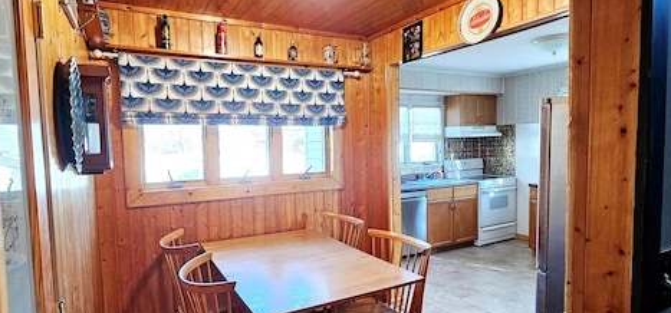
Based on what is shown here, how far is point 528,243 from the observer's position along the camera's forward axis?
16.8 ft

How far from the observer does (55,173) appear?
1.29 m

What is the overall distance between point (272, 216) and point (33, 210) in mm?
2090

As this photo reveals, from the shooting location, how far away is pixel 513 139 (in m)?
5.62

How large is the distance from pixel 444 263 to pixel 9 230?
4265 mm

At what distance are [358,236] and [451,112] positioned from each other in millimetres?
3321

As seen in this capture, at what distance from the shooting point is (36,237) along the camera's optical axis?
1.00 meters

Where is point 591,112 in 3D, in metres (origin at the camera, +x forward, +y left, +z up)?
(0.94, -0.61, 0.10)

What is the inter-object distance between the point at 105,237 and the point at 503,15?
112 inches

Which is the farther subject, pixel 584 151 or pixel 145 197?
pixel 145 197

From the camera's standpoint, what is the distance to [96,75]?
1.61 meters

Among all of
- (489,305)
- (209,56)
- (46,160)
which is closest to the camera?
(46,160)

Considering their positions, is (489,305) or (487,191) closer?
(489,305)

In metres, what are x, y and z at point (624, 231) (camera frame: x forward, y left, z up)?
(0.90, -0.66, -0.17)

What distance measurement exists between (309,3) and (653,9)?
1983 millimetres

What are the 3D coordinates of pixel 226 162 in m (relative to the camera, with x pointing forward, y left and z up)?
(2.94, 0.86, -0.05)

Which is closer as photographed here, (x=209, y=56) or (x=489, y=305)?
(x=209, y=56)

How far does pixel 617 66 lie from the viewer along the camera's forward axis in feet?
2.96

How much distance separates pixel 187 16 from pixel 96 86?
1.20 metres

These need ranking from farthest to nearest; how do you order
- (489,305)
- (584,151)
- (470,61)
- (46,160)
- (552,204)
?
(470,61), (489,305), (552,204), (46,160), (584,151)

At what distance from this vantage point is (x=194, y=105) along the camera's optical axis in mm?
2701

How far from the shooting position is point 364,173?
3372 millimetres

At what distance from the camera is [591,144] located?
941 mm
